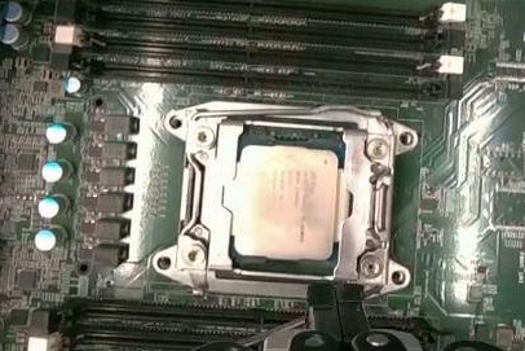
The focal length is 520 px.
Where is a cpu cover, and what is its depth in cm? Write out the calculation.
Pixel: (375, 196)
Edges: (278, 295), (286, 106)
Apparent size = √((286 - 278)² + (295 - 106)²) = 189 px
True size ≈ 7.5 cm
Depth = focal length · true size / apparent size = 520 · 7.5 / 189 = 20.6 cm
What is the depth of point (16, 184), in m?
0.204
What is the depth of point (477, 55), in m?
0.215
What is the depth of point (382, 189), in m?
0.202
